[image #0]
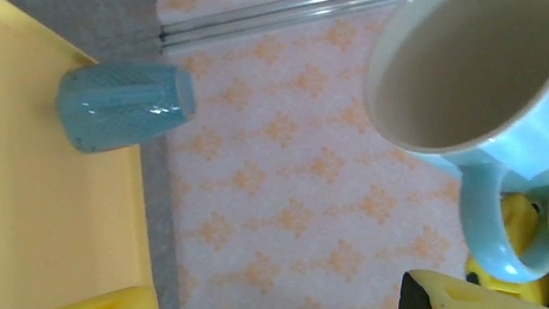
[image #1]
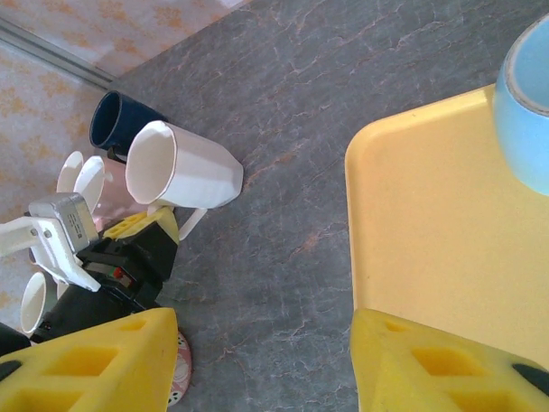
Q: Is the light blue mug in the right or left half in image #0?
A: Right.
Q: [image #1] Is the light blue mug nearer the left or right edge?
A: Right.
